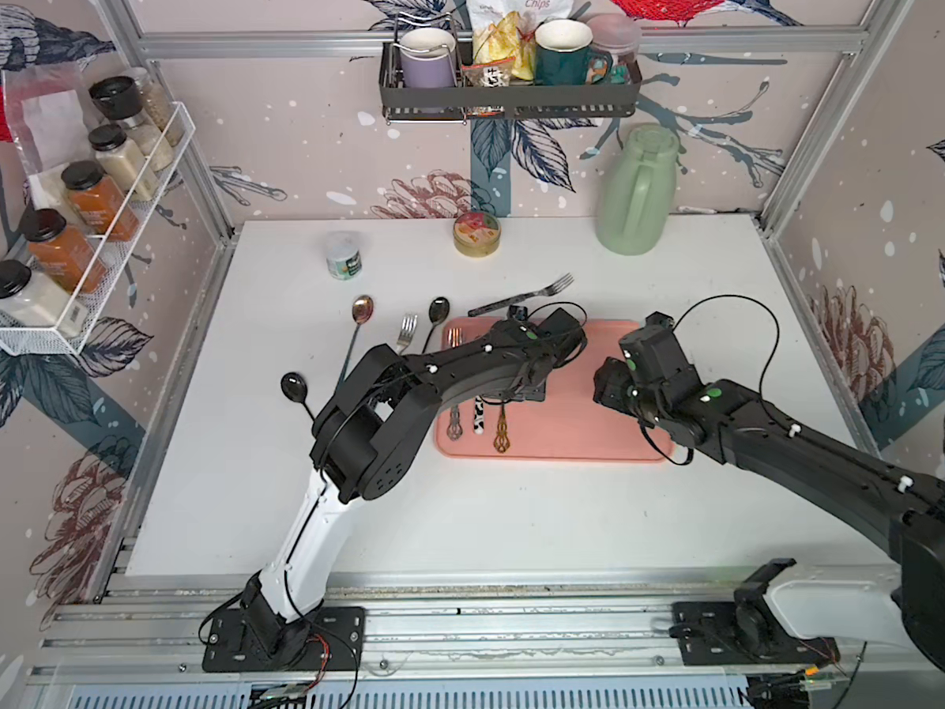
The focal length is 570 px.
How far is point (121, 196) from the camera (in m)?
0.755
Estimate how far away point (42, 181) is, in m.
0.689
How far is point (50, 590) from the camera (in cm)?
76.5
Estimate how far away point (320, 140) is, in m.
1.129
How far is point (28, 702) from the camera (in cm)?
71.1
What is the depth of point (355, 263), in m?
1.122
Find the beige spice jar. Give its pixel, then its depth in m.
(117, 158), 0.770 m
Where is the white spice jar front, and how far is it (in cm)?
(21, 295), 60.9 cm
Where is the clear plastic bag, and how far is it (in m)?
(49, 107), 0.712 m
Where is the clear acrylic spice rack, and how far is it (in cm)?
(46, 310), 63.0 cm
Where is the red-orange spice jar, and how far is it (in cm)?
(99, 205), 72.2 cm
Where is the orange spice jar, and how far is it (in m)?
(70, 258), 0.675 m
